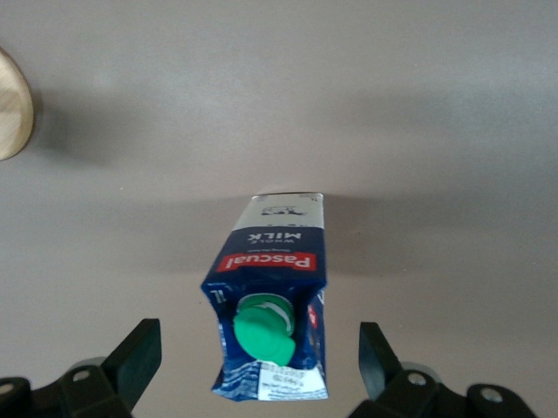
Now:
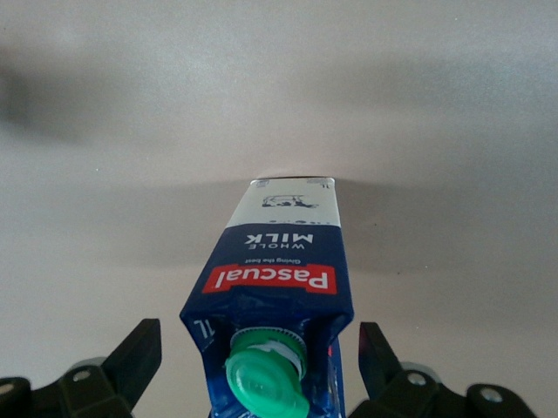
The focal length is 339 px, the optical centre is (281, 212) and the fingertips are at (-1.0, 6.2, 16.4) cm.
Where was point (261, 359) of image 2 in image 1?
[260, 314]
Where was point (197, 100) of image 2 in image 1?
[207, 130]
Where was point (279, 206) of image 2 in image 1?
[275, 214]
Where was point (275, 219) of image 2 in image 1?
[271, 223]
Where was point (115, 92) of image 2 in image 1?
[139, 124]
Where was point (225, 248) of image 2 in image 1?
[232, 243]
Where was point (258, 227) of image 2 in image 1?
[258, 229]
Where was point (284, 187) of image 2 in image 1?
[280, 201]
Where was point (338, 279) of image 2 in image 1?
[318, 261]
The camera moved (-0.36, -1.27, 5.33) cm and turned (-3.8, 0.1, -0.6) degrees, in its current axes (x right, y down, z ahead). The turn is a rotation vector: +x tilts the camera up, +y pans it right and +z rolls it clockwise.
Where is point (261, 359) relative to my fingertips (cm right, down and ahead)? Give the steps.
Same point in image 1: (260, 314)
Lens distortion: small
With the camera's turn undone = (260, 314) rotated by (3.8, -0.1, 0.6) degrees = (259, 290)
Shift in y = 290 - 359 = -69 px
Pixels from centre = 290 - 212 = 78 px
Depth = (focal length × move down - pixels from centre × move ahead) / shift = (339 × (-1.27) - 78 × 5.33) / (-69) = (-430.53 - 415.74) / (-69) = -846.27 / (-69) = 12.3 cm
Right of the camera = (x - centre x) × depth / focal length = (261 - 281) × 12.3 / 339 = -0.7 cm
Down from the camera = (y - centre y) × depth / focal length = (359 - 212) × 12.3 / 339 = 5.3 cm
From the fingertips = (right, down, depth) - fingertips = (-0.7, 5.3, 12.3) - (-1.0, 6.2, 16.4) = (0.3, -0.9, -4.1) cm
Is that point where the fingertips would close? maybe
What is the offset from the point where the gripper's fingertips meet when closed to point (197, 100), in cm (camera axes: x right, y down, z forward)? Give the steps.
Same point in image 1: (207, 130)
Lens distortion: small
With the camera's turn undone = (207, 130) rotated by (3.8, -0.1, 0.6) degrees = (206, 105)
Shift in x = 206 - 197 = 9 px, too small to triangulate
Depth by eye ≈ 28.6 cm
Right of the camera = (x - centre x) × depth / focal length = (197 - 281) × 28.6 / 339 = -7.1 cm
Down from the camera = (y - centre y) × depth / focal length = (100 - 212) × 28.6 / 339 = -9.4 cm
From the fingertips = (right, down, depth) - fingertips = (-7.1, -9.4, 28.6) - (-1.0, 6.2, 16.4) = (-6.1, -15.6, 12.2) cm
Is that point where the fingertips would close? no
